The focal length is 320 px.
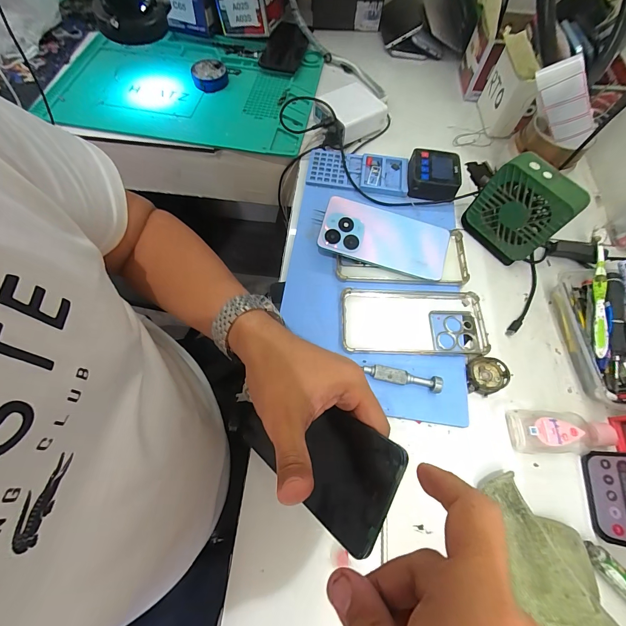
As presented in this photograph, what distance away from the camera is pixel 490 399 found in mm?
357

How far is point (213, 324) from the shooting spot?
0.282 metres

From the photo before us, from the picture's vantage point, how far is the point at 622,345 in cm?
35.5

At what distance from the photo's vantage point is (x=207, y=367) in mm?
474

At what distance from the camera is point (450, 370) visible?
1.183 feet

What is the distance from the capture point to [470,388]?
0.355 metres

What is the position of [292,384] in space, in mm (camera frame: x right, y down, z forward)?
(-14, 52, 231)

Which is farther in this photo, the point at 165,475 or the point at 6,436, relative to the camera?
the point at 165,475

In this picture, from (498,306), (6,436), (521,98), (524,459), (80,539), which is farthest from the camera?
(521,98)

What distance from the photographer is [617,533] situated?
29.1cm

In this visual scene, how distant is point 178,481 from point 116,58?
75.7 cm

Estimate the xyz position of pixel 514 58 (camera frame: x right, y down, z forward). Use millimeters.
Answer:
(288, -363, 441)

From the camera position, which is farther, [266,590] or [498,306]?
[498,306]

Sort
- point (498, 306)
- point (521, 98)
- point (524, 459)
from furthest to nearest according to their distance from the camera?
point (521, 98) > point (498, 306) > point (524, 459)

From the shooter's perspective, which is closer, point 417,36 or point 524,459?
point 524,459

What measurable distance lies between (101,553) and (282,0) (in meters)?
0.871

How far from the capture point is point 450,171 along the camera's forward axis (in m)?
0.438

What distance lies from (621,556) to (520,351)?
20.7 cm

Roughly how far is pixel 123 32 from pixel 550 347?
2.311 ft

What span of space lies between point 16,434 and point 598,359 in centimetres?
50.9

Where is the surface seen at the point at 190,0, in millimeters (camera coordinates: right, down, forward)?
(-226, -577, 571)

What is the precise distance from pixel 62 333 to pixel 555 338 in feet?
1.639

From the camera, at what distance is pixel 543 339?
0.388 metres
